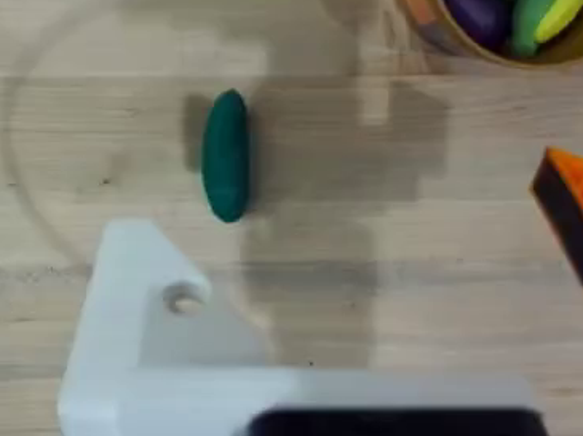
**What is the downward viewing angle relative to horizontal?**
approx. 79 deg

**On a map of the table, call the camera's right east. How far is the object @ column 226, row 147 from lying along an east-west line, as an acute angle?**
approx. 89 deg

